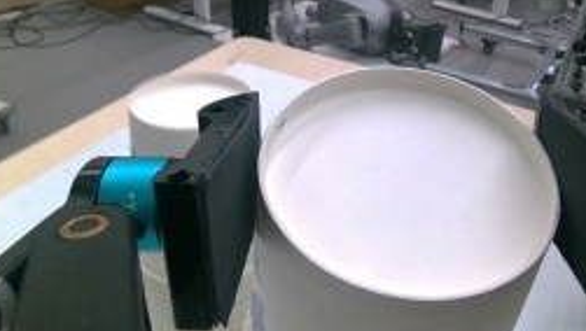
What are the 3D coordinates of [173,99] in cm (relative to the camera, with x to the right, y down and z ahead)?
(-5.0, -2.9, 22.1)

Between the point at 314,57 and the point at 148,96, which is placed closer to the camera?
the point at 148,96

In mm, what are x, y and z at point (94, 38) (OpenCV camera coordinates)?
(-850, -555, 2265)

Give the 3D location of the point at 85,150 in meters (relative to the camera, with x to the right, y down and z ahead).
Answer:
(-0.189, -0.015, 0.491)

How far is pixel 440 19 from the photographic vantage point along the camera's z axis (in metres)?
2.515

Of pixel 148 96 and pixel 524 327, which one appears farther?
pixel 524 327

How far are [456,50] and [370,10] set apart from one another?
517mm

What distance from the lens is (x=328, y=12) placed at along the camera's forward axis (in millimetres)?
2072

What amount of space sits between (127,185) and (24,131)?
178.3 centimetres

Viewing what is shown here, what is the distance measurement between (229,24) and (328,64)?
5.881ft

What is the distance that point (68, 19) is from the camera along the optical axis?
241.9 centimetres

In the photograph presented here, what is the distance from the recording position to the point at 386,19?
6.471ft

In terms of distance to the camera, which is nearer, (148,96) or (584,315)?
(148,96)

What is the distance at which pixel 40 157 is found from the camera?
50.0 cm

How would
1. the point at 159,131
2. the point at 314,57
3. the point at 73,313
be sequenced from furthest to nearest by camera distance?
the point at 314,57 → the point at 159,131 → the point at 73,313

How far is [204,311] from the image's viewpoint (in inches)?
3.36

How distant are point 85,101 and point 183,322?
1888mm

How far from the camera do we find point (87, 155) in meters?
0.485

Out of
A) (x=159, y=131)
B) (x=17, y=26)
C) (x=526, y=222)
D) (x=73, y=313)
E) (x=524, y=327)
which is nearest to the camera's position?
(x=73, y=313)

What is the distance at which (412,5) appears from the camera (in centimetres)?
270.5

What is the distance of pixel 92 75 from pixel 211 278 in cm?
207.3

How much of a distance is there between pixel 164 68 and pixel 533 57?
5.236 ft

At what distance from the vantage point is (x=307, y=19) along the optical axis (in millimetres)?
2361
